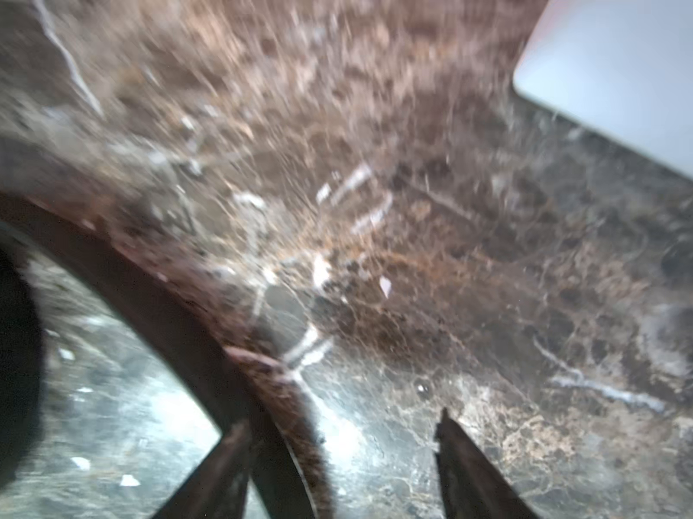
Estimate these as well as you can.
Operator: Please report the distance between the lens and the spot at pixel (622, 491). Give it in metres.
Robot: 0.130
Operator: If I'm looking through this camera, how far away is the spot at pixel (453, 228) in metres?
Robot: 0.134
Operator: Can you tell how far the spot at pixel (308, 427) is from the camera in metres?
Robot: 0.140
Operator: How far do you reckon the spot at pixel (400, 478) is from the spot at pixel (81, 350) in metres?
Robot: 0.173
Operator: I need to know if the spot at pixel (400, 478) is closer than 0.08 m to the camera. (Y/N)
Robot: N
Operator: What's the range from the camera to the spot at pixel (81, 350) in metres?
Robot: 0.150
